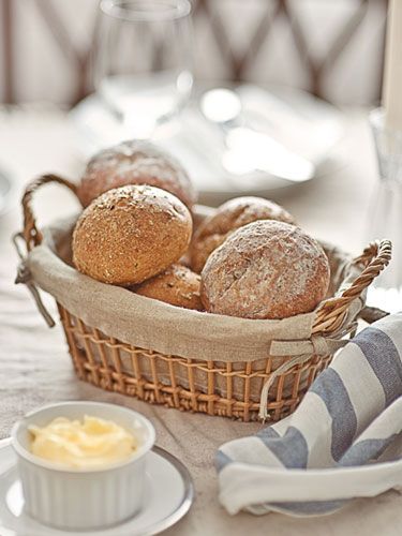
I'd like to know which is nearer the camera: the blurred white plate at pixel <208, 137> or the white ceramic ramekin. the white ceramic ramekin
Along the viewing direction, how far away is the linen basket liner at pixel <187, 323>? Around 42.7 inches.
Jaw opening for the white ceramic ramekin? Best guess: 3.1 inches.
